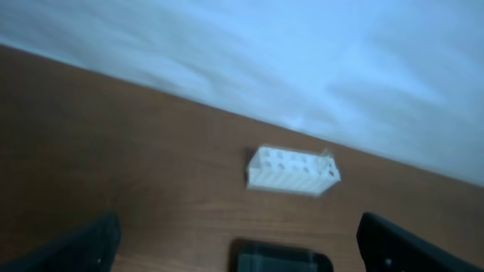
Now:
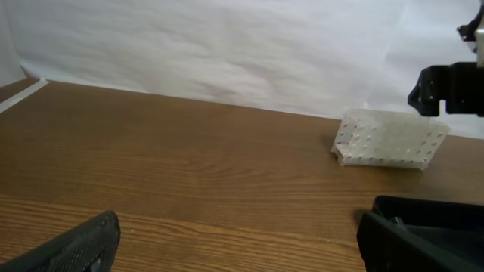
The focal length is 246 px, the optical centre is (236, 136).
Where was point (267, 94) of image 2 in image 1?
[207, 92]
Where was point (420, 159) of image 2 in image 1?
[314, 191]
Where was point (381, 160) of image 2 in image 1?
[281, 189]
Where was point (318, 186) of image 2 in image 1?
[216, 212]
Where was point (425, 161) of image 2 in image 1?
[318, 192]
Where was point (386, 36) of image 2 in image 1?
[328, 68]
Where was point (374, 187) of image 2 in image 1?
[264, 215]
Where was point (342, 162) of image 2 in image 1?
[248, 187]
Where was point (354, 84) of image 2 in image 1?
[291, 100]
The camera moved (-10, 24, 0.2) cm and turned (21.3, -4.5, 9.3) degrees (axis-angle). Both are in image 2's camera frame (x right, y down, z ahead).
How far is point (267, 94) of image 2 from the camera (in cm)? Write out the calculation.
In image 1: (207, 92)
Lens distortion: small
With the camera's turn undone = (207, 92) rotated by (-21.3, 4.5, -9.3) degrees = (227, 188)
Shift in y = 188 - 94 = 94 px
Pixels from centre = 188 - 136 = 52 px
Depth = (focal length * move down - pixels from centre * move ahead) / shift = (246 * 24 - 52 * 0.2) / 94 = (5904 - 10.4) / 94 = 5893.6 / 94 = 62.7 cm
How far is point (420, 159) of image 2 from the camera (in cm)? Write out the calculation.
In image 1: (314, 191)
Lens distortion: small
With the camera's turn undone = (314, 191) rotated by (-21.3, 4.5, -9.3) degrees = (369, 286)
Shift in y = 286 - 159 = 127 px
Pixels from centre = 286 - 136 = 150 px
Depth = (focal length * move down - pixels from centre * move ahead) / shift = (246 * 24 - 150 * 0.2) / 127 = (5904 - 30) / 127 = 5874 / 127 = 46.3 cm
